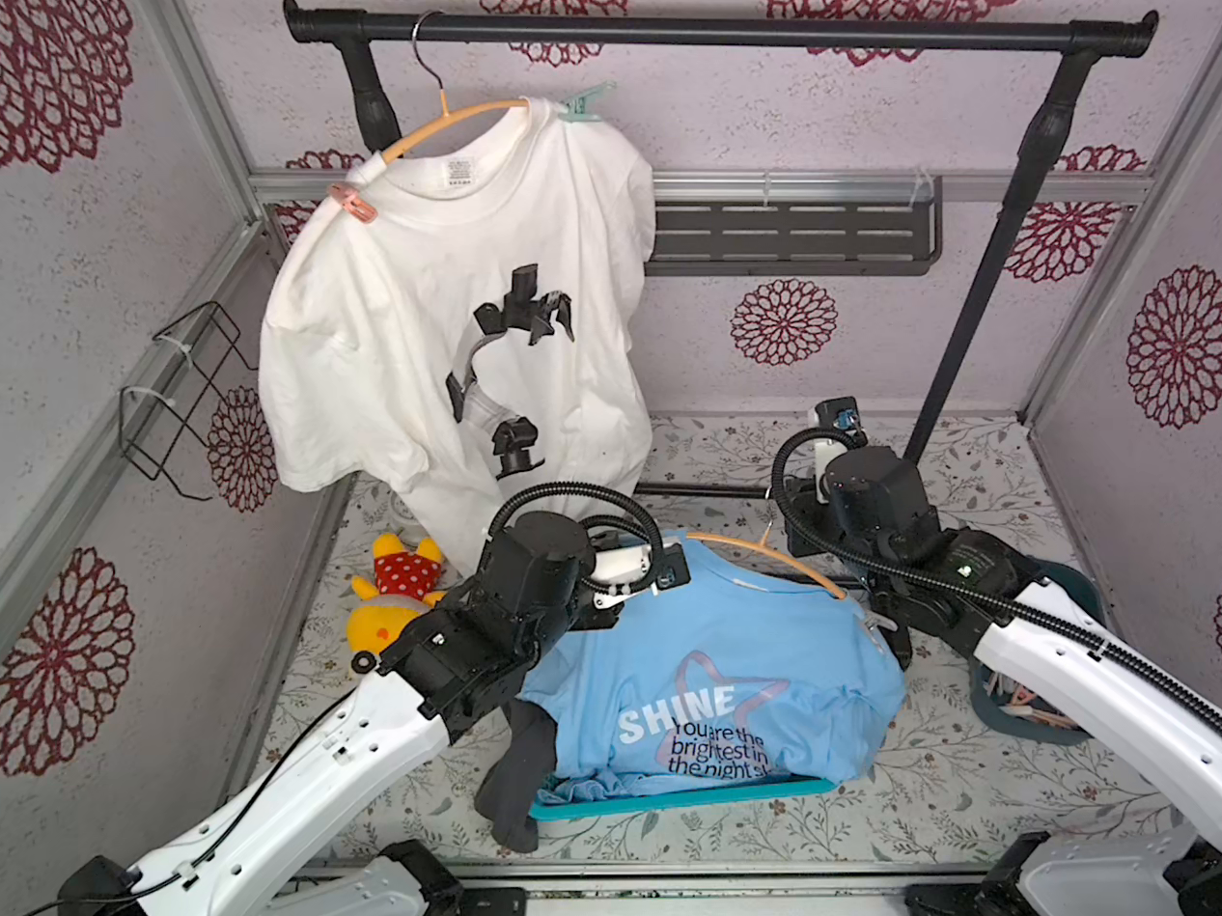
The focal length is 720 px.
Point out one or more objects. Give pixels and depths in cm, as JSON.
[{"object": "wooden hanger with metal hook", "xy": [450, 116], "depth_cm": 61.2}, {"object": "mint green clothespin", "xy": [576, 110], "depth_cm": 68.3}, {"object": "pink clothespin", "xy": [355, 206], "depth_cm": 58.1}, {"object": "white t-shirt", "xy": [452, 337], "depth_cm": 73.7}, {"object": "teal perforated tray", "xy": [621, 803], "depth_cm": 76.7}, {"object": "black clothes rack", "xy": [353, 31], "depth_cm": 55.7}]
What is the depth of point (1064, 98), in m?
0.573
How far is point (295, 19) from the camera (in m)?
0.555
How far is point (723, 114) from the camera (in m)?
0.894
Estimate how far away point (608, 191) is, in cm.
76.4
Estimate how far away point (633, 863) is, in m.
0.802
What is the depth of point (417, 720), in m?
0.475
